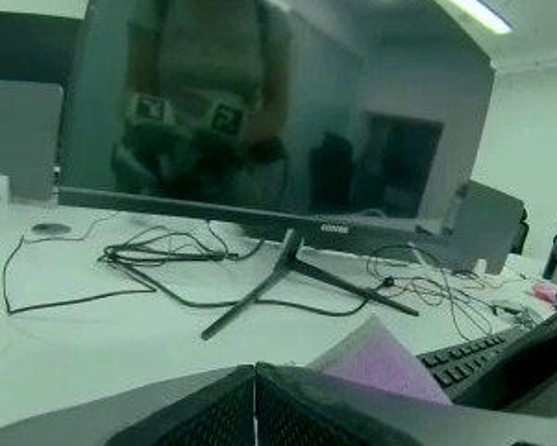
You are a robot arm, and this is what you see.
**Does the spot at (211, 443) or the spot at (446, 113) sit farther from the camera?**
Looks like the spot at (446, 113).

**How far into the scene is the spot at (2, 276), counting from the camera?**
The spot at (2, 276) sits about 221 mm away.

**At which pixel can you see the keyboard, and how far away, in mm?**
(469, 352), 266 mm

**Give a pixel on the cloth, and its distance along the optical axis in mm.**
(385, 363), 98 mm

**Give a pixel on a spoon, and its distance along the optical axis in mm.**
I can't see the spoon here.

